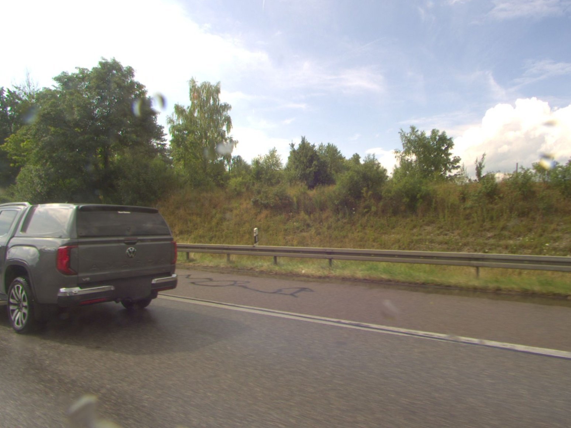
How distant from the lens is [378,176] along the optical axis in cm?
1887

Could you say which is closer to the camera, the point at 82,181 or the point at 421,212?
the point at 421,212

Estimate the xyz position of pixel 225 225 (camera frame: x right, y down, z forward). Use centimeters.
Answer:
(-344, 66, 2138)

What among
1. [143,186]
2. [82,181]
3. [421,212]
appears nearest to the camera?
[421,212]

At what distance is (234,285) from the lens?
29.0ft

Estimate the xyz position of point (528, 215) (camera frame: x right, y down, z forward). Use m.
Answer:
(9.96, 0.05, 14.13)

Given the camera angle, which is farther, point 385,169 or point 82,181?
point 82,181

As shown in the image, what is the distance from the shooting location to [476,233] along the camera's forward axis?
14286 millimetres

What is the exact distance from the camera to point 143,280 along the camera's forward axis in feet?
18.4

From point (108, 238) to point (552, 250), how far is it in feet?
44.7

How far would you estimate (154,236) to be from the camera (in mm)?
5677

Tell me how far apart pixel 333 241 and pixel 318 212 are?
3.28 metres

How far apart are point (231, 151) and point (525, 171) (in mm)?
42006

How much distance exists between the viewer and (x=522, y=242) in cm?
1282

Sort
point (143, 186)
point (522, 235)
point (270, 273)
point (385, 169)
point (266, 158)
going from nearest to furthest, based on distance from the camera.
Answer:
point (270, 273) → point (522, 235) → point (385, 169) → point (143, 186) → point (266, 158)

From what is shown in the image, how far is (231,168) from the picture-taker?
171ft

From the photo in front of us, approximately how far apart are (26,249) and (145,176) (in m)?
20.7

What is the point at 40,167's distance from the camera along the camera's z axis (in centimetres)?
2611

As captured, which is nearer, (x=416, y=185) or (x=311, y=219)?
(x=416, y=185)

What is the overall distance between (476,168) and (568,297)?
28.9 metres

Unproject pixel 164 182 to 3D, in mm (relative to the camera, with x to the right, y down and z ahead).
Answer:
(-8801, -2229, 27458)

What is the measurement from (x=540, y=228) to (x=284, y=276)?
1016 cm

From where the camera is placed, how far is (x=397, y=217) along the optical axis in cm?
1700
